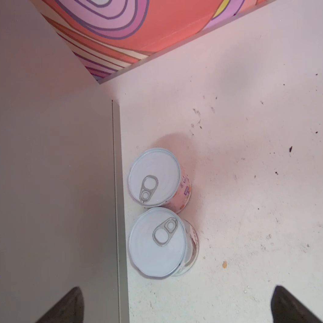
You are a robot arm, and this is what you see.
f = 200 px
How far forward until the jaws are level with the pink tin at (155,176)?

Something like 17.4 centimetres.

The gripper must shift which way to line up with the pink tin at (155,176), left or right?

The pink tin at (155,176)? left.

